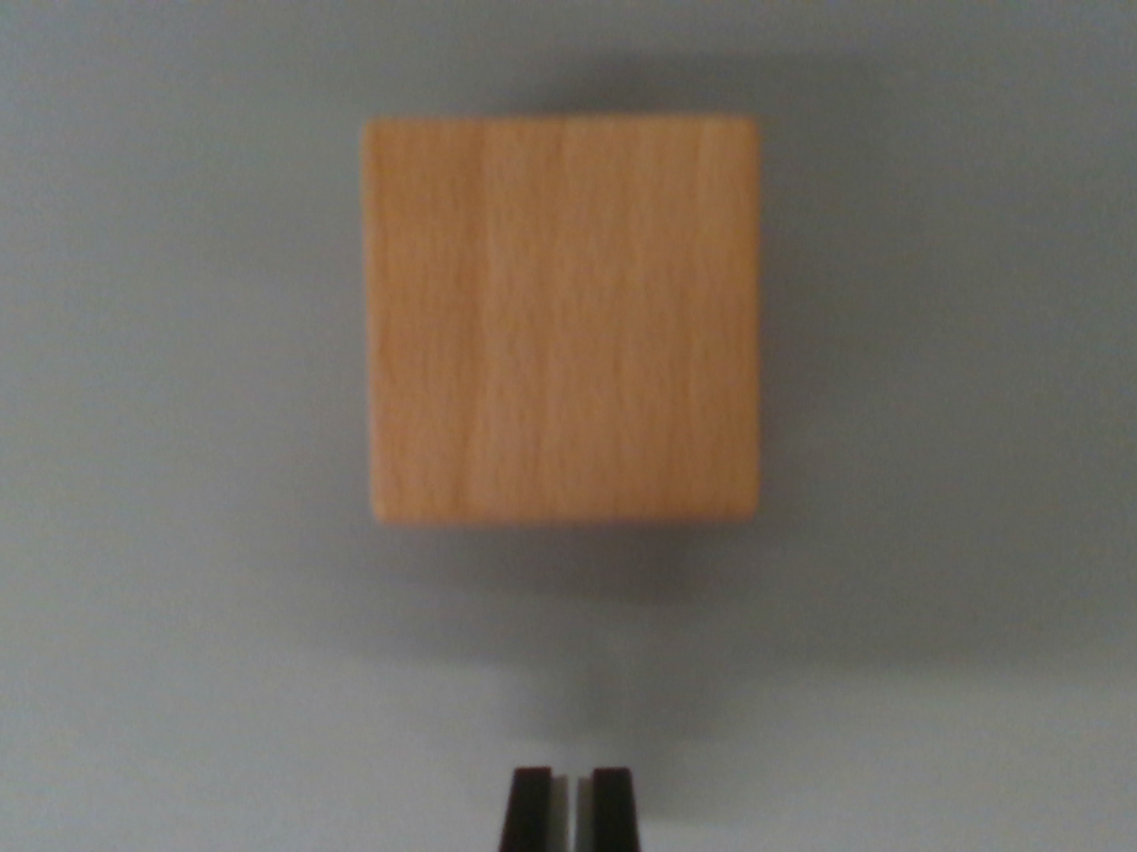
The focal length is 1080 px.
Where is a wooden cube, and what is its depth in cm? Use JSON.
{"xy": [562, 265], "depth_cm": 11.8}
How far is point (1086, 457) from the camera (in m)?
0.163
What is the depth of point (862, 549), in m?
0.163
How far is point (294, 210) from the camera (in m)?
0.158
